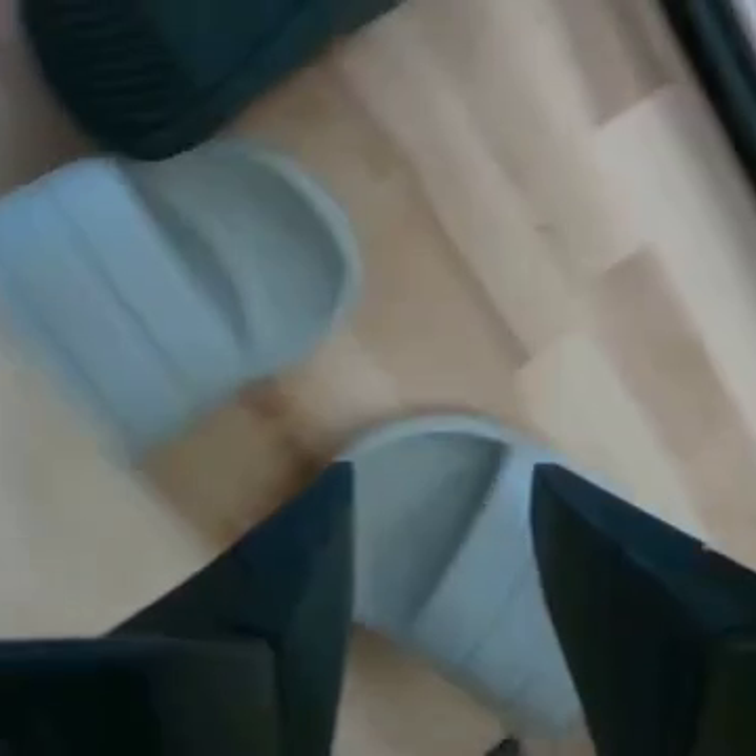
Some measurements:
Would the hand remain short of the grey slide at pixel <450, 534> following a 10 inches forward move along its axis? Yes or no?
no
